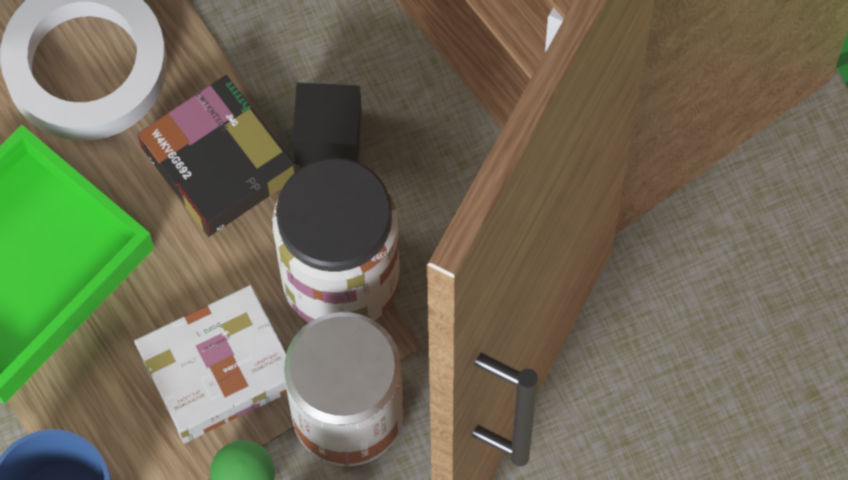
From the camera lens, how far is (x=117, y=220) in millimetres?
1868

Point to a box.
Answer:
(215, 363)

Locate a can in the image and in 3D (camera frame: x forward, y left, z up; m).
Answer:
(344, 388), at (1.739, 0.050, -0.093)

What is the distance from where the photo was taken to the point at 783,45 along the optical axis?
1.776 meters

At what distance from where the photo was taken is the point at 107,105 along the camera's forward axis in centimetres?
189.8

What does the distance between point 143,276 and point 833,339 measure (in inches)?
18.47

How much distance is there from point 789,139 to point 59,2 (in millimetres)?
516

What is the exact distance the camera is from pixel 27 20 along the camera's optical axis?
6.299 feet

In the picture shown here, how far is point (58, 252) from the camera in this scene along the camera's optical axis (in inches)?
74.19

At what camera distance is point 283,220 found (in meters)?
1.754

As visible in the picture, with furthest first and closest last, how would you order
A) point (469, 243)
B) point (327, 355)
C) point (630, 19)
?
point (327, 355) → point (630, 19) → point (469, 243)

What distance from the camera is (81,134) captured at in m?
1.905

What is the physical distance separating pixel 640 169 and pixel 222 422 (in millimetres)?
325

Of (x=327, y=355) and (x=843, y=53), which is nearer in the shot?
(x=327, y=355)

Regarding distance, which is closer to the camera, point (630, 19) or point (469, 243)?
point (469, 243)

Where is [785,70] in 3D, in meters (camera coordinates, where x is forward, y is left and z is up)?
(1.829, -0.239, 0.112)

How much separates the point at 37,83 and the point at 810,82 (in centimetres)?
53.6

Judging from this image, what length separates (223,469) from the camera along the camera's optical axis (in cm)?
179.4

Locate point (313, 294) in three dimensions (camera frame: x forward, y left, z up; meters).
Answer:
(1.797, 0.072, -0.035)
